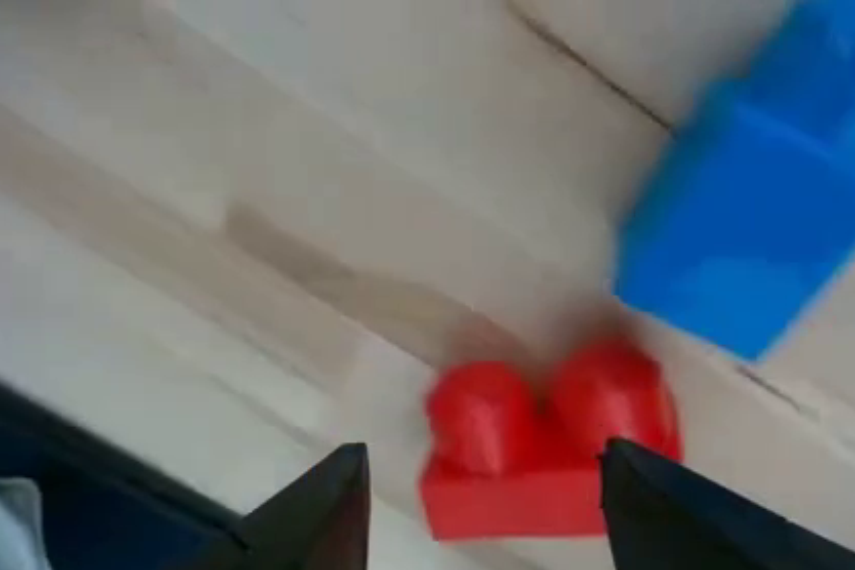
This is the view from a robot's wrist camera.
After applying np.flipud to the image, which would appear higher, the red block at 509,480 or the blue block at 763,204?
the red block

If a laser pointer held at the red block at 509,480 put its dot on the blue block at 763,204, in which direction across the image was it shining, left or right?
right

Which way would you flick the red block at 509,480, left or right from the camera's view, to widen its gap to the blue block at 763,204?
left

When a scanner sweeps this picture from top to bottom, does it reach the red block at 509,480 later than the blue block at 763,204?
yes

